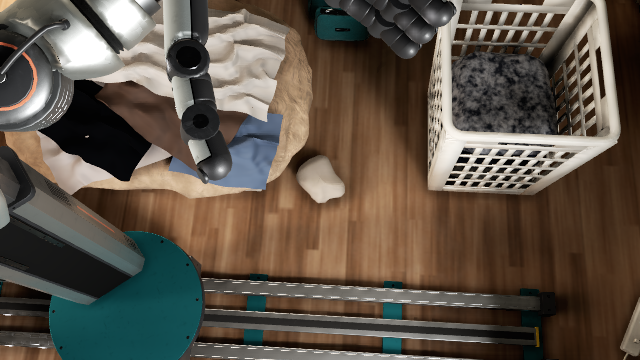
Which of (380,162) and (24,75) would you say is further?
(380,162)

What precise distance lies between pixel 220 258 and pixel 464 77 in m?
0.967

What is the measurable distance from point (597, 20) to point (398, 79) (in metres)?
0.720

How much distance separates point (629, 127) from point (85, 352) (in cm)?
190.7

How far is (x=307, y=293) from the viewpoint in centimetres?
186.4

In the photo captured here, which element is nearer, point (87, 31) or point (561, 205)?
point (87, 31)

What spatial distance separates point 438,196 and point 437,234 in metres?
0.133

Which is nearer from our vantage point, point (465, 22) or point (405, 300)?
point (405, 300)

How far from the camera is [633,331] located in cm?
181.3

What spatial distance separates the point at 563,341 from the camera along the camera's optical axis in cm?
183.7

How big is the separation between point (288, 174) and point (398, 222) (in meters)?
0.411

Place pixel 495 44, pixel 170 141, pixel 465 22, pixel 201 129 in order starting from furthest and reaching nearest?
pixel 465 22, pixel 495 44, pixel 170 141, pixel 201 129

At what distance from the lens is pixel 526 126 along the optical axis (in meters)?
1.682

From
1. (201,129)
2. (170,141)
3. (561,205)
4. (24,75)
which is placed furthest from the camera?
(561,205)

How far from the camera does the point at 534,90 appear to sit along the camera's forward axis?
5.645 ft

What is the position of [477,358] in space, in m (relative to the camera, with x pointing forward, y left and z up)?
(1.826, -0.489, -0.554)

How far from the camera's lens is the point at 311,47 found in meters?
2.202

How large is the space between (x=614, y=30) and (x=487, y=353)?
1293 millimetres

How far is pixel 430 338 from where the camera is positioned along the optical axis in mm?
1823

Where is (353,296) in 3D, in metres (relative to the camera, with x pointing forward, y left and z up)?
(1.858, -0.106, -0.368)

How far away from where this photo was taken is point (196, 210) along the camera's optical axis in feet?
6.576

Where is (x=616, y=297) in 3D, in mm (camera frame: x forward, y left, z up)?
(1877, -946, -375)

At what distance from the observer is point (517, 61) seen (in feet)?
5.759
